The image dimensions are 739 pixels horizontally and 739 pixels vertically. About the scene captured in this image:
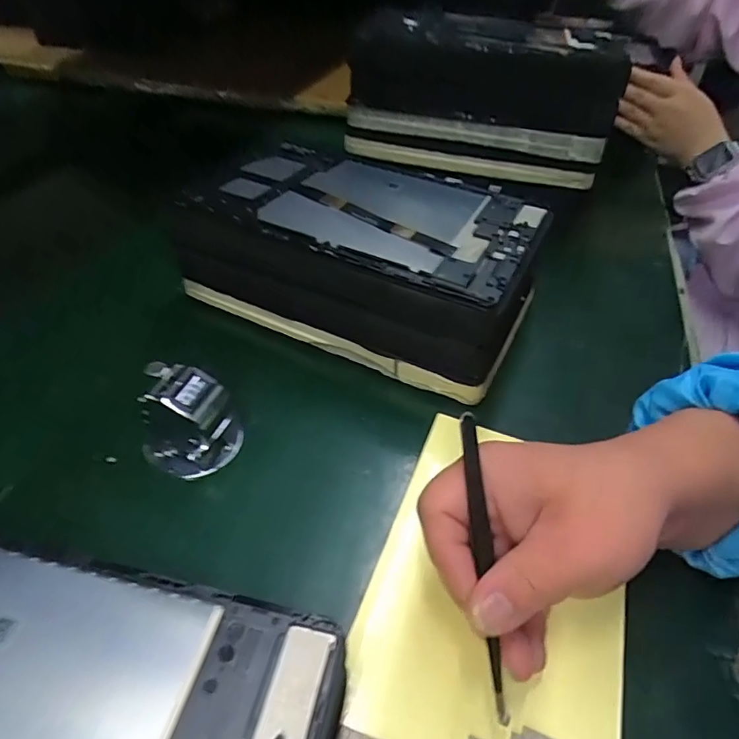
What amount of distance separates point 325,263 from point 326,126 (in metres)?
0.55

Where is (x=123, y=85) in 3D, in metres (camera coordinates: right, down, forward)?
(-0.403, -0.465, 0.853)

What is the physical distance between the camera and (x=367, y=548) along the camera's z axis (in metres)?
0.27

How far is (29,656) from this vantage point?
18.3cm

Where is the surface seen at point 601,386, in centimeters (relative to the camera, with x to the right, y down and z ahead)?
(20.3, 1.5, 45.7)

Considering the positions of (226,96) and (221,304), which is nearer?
(221,304)

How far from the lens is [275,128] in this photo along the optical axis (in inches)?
32.59

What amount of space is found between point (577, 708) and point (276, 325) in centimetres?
28.7

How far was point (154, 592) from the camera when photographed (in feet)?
0.65

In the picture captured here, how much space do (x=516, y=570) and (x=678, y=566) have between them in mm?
121

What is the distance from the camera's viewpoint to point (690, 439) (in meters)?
0.24

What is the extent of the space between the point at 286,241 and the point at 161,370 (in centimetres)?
12.1

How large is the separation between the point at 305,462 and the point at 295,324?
0.366 feet

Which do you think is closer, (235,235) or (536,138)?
(235,235)

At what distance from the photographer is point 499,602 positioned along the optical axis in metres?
0.20

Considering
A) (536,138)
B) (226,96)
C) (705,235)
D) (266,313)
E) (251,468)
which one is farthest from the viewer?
(226,96)

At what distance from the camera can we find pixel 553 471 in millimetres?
229

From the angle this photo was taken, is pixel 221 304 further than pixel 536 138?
No

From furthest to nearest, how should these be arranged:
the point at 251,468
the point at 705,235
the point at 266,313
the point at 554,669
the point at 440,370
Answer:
the point at 705,235 → the point at 266,313 → the point at 440,370 → the point at 251,468 → the point at 554,669

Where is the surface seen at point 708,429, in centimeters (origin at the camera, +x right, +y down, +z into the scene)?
(15.8, 2.8, 24.3)

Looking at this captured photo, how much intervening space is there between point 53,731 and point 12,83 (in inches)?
41.87

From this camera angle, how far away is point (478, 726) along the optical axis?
0.22 meters

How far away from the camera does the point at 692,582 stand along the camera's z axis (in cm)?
26.5
